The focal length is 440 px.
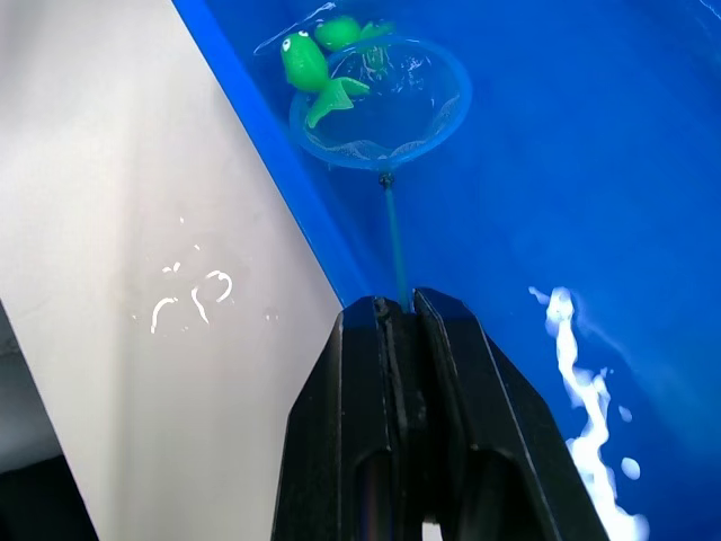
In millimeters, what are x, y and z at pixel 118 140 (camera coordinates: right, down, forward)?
(-130, -68, 237)

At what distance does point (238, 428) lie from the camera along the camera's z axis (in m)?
0.186

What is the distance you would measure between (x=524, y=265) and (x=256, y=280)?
117 millimetres

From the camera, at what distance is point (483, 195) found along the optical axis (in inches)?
7.07

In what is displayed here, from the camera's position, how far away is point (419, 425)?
61 millimetres

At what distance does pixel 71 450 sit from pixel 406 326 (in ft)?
0.637

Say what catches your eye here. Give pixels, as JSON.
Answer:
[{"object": "net", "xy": [381, 112]}]

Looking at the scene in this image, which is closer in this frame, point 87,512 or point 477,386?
point 477,386

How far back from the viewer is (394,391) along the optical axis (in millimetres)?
63

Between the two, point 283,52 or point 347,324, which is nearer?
point 347,324

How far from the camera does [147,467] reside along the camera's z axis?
186 mm

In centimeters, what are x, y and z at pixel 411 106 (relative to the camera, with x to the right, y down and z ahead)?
(2.1, -6.4, 17.7)

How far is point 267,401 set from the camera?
0.188m

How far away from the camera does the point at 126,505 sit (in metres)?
0.183

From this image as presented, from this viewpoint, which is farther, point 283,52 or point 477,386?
point 283,52

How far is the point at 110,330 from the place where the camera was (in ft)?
0.688

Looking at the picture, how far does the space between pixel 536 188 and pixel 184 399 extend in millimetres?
175

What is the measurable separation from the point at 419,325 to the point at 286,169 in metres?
0.063
